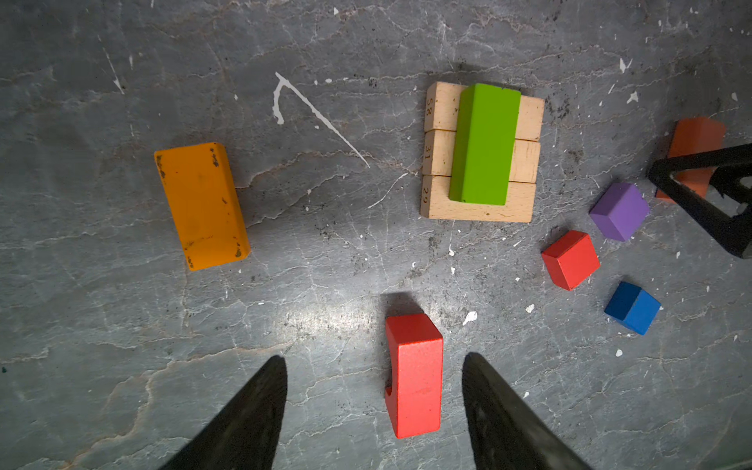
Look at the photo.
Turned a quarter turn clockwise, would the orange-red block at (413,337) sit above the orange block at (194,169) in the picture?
No.
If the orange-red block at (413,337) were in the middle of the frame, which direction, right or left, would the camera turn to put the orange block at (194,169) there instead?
Left.
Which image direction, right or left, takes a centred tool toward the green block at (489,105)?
Right.
